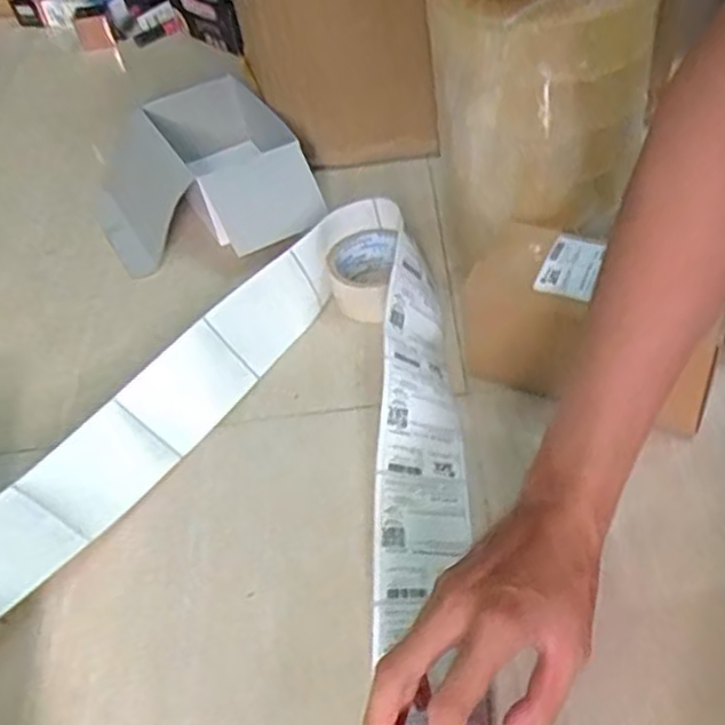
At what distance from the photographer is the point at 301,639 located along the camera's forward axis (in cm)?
57.3

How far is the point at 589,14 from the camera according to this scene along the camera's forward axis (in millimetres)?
551

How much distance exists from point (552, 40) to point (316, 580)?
1.436ft

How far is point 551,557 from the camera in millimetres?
432

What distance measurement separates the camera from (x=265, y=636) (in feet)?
1.893

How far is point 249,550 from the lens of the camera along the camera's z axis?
626mm

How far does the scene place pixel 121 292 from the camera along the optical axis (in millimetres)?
868

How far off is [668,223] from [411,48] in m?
0.567

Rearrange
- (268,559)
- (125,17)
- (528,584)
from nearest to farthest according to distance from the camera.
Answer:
(528,584)
(268,559)
(125,17)

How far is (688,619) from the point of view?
0.524 metres

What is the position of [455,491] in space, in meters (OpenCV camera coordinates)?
(0.076, 0.104, 0.630)

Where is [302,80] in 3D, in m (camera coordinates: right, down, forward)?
(-0.065, -0.314, 0.888)

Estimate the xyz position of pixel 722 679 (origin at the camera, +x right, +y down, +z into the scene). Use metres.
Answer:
(0.239, 0.211, 0.500)

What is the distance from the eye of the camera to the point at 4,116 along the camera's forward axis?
116.5 centimetres

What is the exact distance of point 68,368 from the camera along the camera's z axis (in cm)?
79.0

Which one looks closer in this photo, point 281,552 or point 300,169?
point 281,552

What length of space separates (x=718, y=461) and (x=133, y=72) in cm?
106.9

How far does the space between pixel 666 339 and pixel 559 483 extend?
0.347ft

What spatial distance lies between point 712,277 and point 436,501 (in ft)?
0.967

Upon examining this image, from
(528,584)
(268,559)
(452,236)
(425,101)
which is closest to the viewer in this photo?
(528,584)

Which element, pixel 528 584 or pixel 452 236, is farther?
pixel 452 236

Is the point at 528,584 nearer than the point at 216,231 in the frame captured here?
Yes

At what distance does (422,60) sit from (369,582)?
1.950 feet
